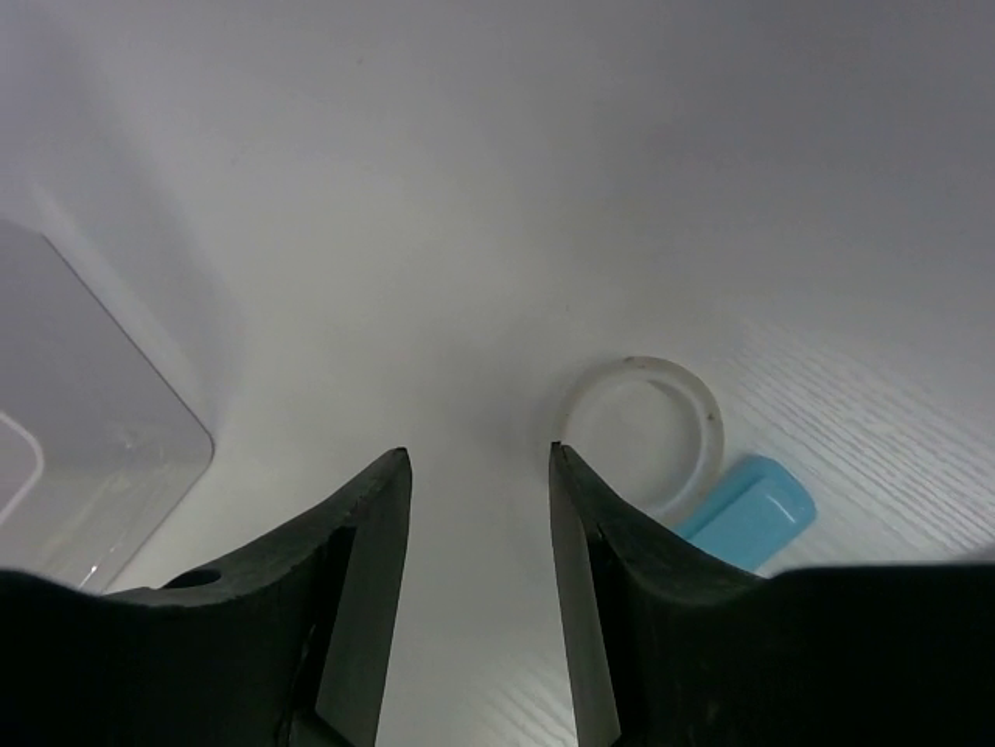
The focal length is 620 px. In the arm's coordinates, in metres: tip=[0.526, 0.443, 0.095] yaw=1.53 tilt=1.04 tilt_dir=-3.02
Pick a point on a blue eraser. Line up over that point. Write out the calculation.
Blue eraser: pixel (757, 506)
Spot straight below the gripper: (526, 460)
Gap right in the image ~ 0.068 m
Gap up in the image ~ -0.013 m
Image right, in the arm's axes = (cos(yaw), sin(yaw)) = (cos(1.53), sin(1.53)) = (0.041, 0.999)
Image up, in the arm's axes = (-sin(yaw), cos(yaw)) = (-0.999, 0.041)
Move = gap right * image right + gap up * image up = 0.068 * (0.041, 0.999) + (-0.013) * (-0.999, 0.041) = (0.016, 0.067) m
Goal = tip + move = (0.526, 0.443) + (0.016, 0.067) = (0.542, 0.510) m
Length of the move = sqrt(0.016**2 + 0.067**2) = 0.069 m
Lined up to begin with (within 0.02 m)? 0.069 >= 0.02, so no
